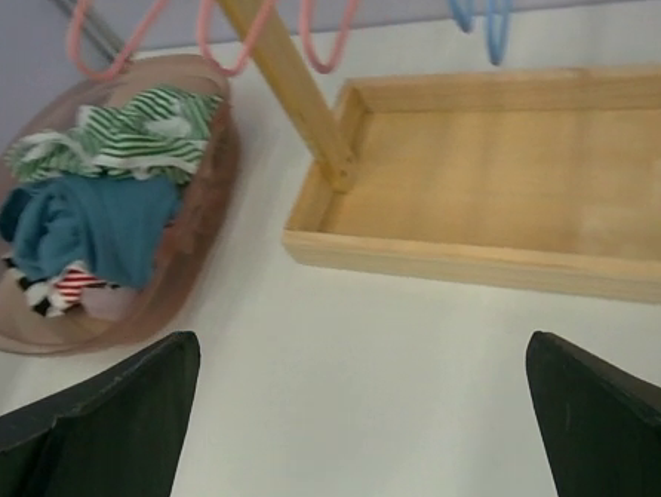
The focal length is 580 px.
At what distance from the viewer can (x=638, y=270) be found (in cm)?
46.4

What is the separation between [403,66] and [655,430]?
2.448 feet

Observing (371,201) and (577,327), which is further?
(371,201)

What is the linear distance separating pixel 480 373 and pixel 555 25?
45.1 cm

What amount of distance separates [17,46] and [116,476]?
1003 millimetres

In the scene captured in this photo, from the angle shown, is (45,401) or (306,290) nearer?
(45,401)

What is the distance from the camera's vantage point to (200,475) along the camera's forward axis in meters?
0.580

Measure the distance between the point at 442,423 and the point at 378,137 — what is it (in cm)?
36.1

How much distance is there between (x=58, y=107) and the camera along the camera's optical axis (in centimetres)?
85.0

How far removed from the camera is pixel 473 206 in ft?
2.003

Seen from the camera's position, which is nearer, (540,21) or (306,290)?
(306,290)

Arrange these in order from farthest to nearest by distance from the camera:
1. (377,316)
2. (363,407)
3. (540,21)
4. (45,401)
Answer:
1. (540,21)
2. (377,316)
3. (363,407)
4. (45,401)

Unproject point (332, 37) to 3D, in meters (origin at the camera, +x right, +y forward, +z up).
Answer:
(0.005, 0.867, 0.310)

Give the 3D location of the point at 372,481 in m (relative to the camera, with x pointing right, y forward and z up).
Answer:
(0.038, 0.508, -0.208)

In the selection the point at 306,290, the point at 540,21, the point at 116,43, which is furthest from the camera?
the point at 116,43

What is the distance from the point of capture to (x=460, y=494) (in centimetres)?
47.4

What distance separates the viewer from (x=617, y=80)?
0.573 m

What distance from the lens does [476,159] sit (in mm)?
642

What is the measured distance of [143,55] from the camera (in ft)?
3.467

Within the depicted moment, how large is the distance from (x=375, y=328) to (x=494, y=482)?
0.188 meters

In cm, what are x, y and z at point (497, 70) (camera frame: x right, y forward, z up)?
(20.4, 70.2, 21.6)

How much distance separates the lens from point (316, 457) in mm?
541

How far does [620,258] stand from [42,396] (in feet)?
2.198
